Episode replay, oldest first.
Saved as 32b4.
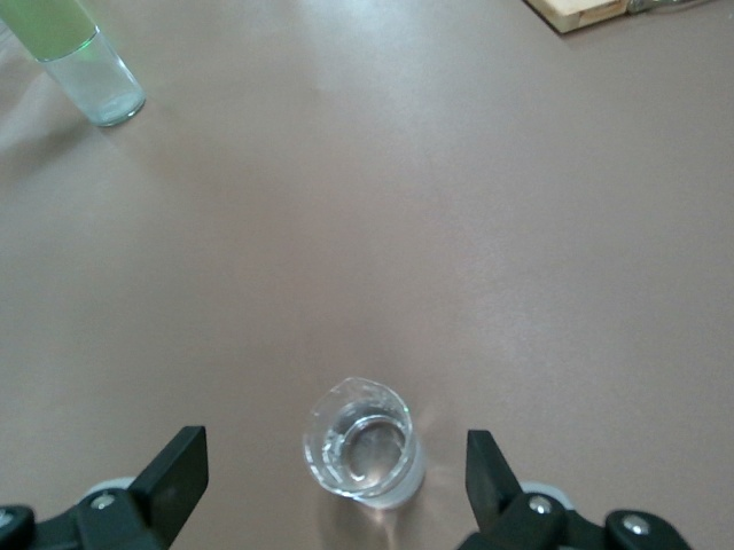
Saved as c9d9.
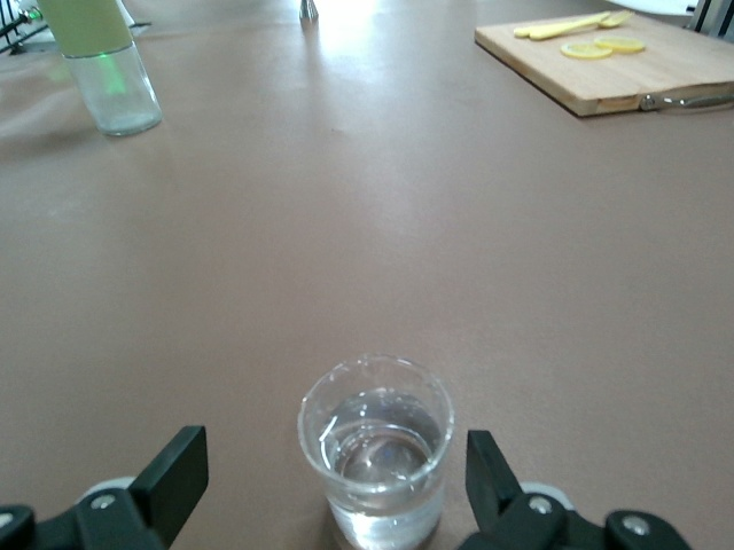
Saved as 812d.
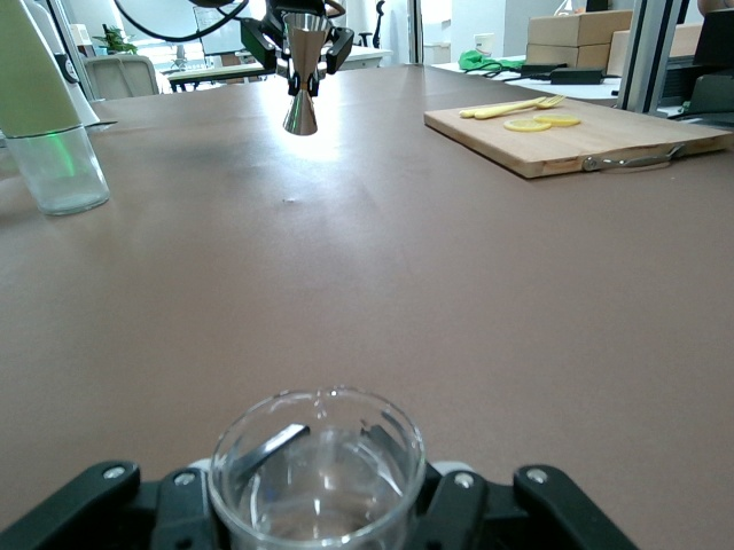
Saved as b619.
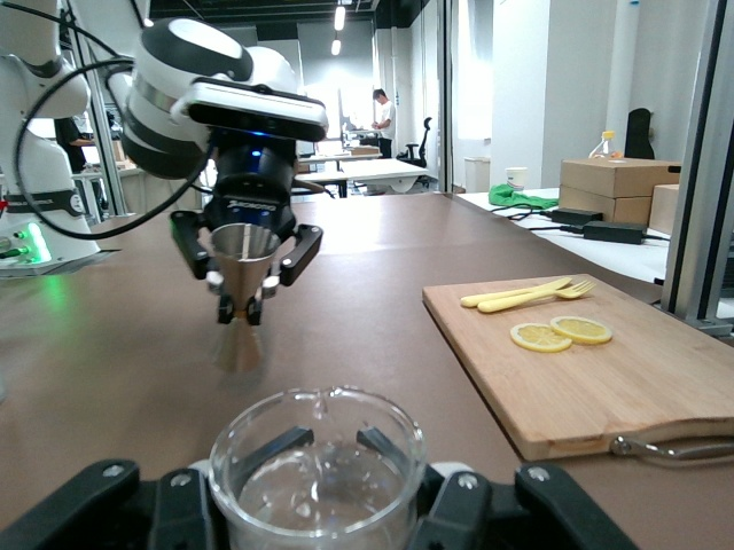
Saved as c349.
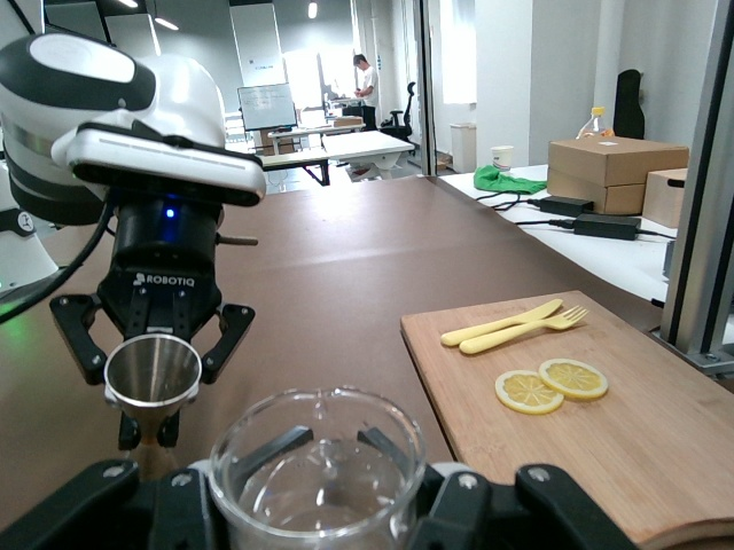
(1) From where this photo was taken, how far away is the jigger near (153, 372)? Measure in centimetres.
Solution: 25 centimetres
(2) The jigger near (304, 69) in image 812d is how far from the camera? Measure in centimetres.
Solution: 47 centimetres
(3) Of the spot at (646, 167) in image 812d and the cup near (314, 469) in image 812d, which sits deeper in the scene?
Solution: The spot at (646, 167) in image 812d
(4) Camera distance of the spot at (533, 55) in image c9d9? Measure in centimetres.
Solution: 54 centimetres
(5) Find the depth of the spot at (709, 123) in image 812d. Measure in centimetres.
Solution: 58 centimetres
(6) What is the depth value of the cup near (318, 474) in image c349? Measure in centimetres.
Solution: 13 centimetres
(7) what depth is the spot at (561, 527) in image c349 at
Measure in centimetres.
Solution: 9 centimetres
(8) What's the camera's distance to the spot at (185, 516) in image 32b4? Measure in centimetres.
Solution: 13 centimetres
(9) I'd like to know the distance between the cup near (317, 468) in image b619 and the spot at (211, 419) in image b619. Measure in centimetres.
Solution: 27 centimetres
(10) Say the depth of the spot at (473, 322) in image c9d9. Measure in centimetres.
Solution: 24 centimetres
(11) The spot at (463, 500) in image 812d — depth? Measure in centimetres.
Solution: 10 centimetres
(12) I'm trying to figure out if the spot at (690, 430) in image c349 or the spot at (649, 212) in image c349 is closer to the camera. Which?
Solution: The spot at (690, 430) in image c349
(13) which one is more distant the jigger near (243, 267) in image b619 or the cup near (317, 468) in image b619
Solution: The jigger
